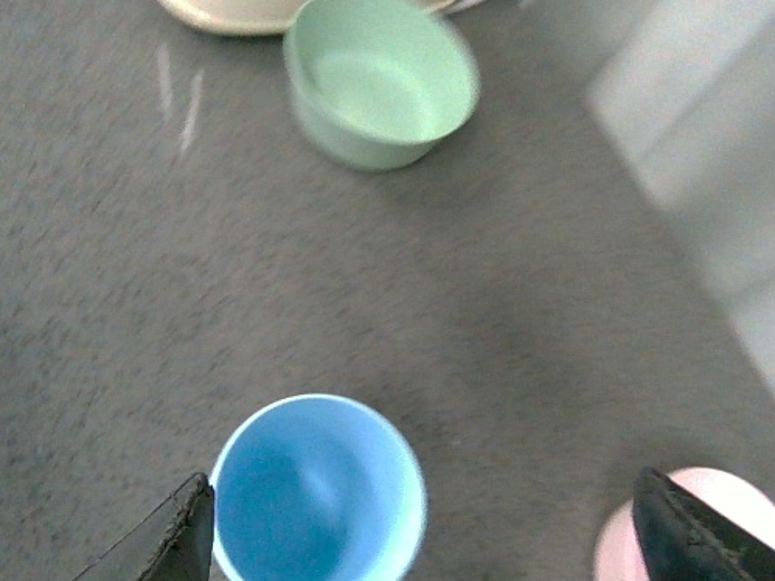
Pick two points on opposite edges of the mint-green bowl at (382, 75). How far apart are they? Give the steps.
True span: about 12.3 cm
Edges: (289, 93), (473, 59)
Span in pixels = sqrt((473 - 289)^2 + (93 - 59)^2) = 187 px
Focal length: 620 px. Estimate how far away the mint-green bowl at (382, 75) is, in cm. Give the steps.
Depth = focal length * true span / span in pixels = 620 * 12.3 / 187 = 40.8 cm
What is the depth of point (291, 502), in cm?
30.2
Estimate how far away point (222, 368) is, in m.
0.322
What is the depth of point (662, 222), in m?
0.469
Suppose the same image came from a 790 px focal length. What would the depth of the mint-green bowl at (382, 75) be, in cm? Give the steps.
Depth = focal length * true span / span in pixels = 790 * 12.3 / 187 = 52.0 cm
